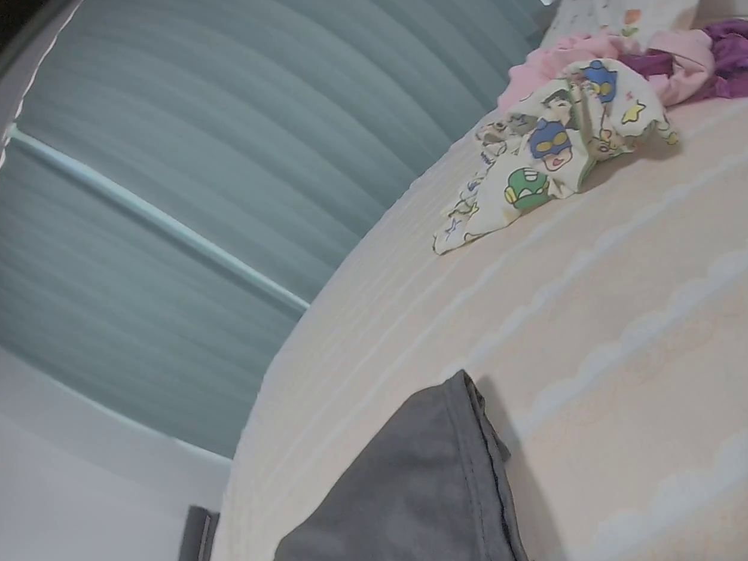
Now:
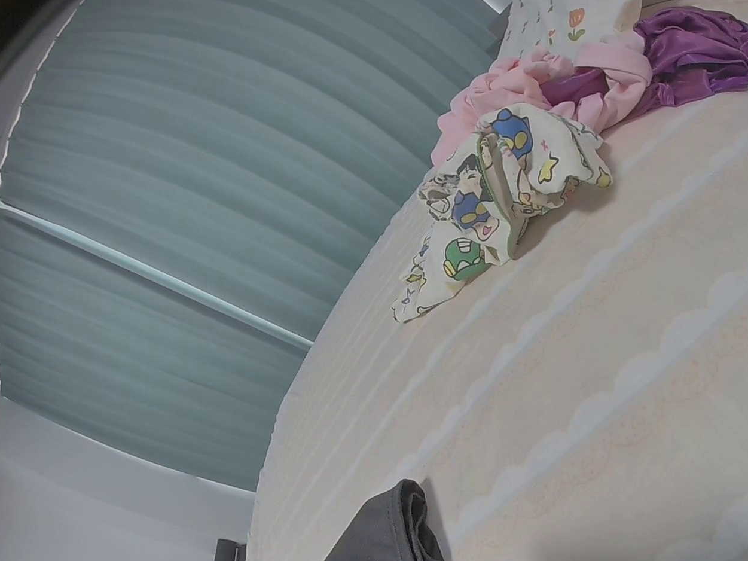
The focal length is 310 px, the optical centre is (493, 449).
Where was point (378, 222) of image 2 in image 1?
[395, 190]
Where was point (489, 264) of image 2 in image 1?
[551, 196]
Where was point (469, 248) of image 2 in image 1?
[535, 177]
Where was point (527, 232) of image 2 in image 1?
[593, 173]
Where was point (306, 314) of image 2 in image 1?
[307, 277]
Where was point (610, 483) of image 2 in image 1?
[721, 345]
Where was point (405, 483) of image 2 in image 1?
[464, 374]
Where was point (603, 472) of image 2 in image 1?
[712, 337]
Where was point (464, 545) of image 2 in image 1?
[543, 429]
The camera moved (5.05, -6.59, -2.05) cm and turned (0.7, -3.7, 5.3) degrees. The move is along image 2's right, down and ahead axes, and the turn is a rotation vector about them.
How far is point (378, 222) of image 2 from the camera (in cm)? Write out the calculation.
Same point in image 1: (395, 190)
Lens distortion: too large to triangulate
Depth ≈ 115.5 cm
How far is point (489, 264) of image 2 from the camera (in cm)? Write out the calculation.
Same point in image 1: (551, 196)
Lens distortion: too large to triangulate
Depth ≈ 25.6 cm
